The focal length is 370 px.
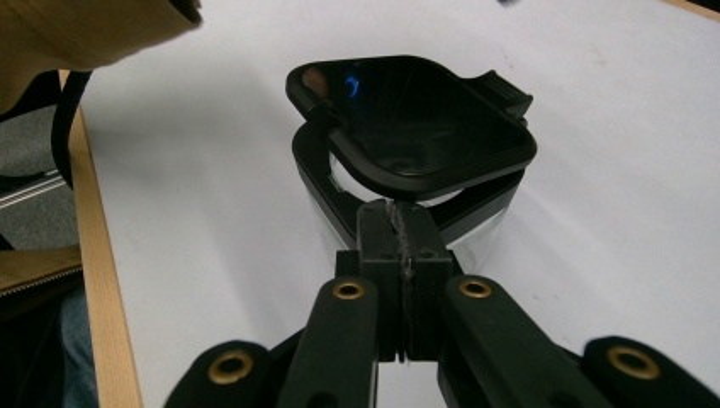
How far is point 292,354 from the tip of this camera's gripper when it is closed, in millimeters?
56

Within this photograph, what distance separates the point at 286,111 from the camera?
0.286 m

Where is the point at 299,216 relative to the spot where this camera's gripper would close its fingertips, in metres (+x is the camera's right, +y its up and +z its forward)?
(-0.045, -0.001, 0.113)

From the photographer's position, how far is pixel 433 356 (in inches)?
2.92

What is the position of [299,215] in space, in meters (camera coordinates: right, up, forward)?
(-0.037, -0.007, 0.227)

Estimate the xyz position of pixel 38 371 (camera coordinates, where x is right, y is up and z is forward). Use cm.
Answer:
(-21.9, -11.5, 25.1)

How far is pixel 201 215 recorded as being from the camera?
23.0 centimetres

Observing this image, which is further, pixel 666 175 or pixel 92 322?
pixel 666 175

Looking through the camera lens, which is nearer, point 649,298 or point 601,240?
point 649,298

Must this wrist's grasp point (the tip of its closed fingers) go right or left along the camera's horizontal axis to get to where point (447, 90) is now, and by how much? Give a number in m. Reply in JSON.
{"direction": "right", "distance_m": 0.029}

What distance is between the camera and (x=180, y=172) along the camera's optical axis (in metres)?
0.252

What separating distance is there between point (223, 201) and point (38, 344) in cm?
18.0

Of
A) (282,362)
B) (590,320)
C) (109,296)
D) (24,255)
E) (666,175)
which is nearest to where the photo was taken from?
(282,362)

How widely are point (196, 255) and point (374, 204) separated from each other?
0.149m

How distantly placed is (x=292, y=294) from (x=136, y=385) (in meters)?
0.082

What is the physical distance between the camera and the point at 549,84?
287 mm

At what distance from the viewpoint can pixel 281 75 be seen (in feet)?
1.027

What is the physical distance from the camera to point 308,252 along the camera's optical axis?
0.211 metres

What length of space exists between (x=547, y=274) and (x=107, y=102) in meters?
0.345

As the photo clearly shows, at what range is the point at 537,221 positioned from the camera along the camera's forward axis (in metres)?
0.214

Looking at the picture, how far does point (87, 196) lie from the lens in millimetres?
244

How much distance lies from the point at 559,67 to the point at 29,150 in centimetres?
151.3

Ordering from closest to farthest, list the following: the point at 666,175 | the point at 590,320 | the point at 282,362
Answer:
the point at 282,362
the point at 590,320
the point at 666,175

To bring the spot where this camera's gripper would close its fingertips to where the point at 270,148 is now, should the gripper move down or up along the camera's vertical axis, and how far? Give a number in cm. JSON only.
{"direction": "up", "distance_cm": 4.5}

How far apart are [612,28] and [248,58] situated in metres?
0.328

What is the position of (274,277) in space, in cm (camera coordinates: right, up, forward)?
(-4.7, -4.1, 20.2)

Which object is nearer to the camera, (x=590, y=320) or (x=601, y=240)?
(x=590, y=320)
